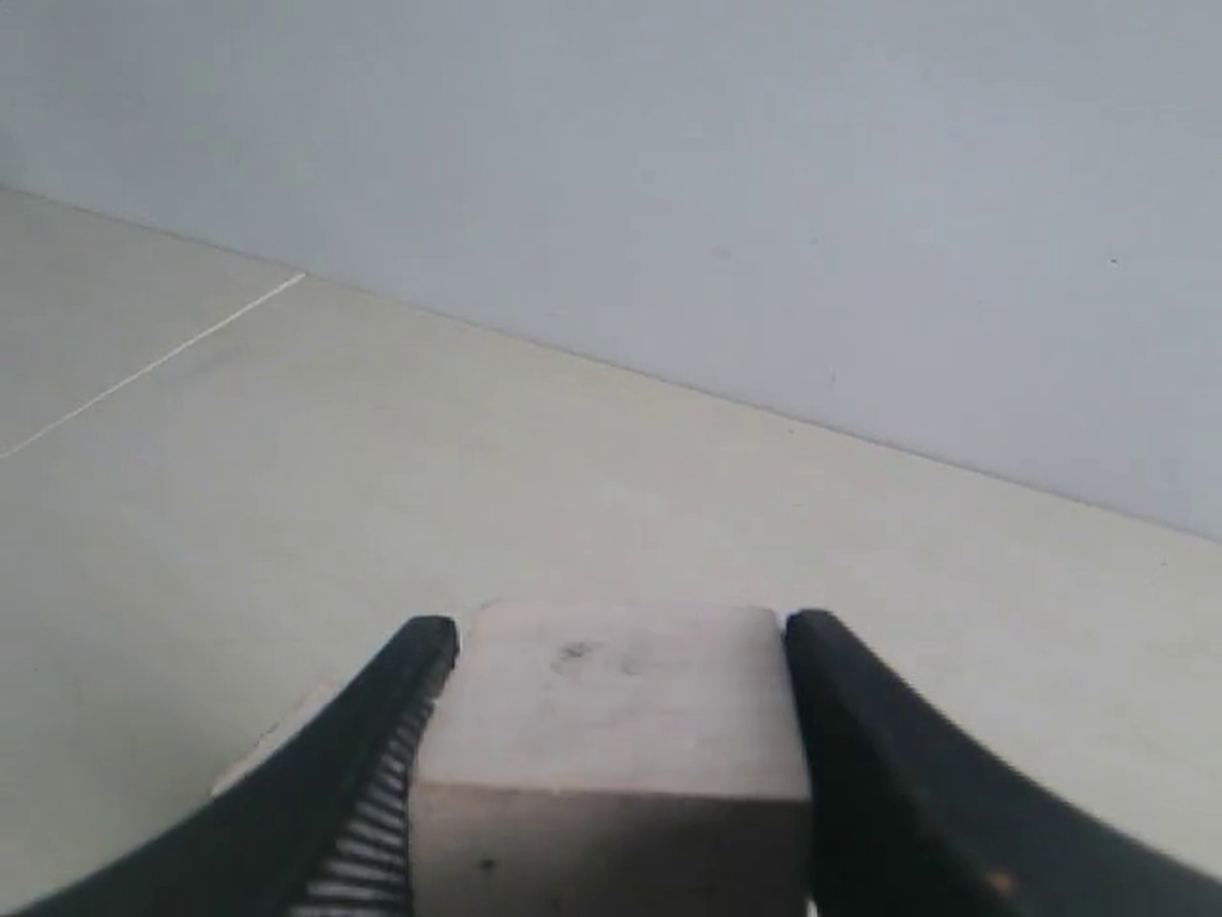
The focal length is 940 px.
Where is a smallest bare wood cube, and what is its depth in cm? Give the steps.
Position in the image: (613, 765)
Edge pixels: (419, 759), (802, 759)
Size in pixels = 802 - 419 = 383 px
Physical size: about 3.9 cm
Distance from the camera = focal length * physical size / size in pixels = 940 * 3.9 / 383 = 9.6 cm
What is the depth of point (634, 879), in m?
0.094
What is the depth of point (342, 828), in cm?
7.4
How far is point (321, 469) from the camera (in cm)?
71.7
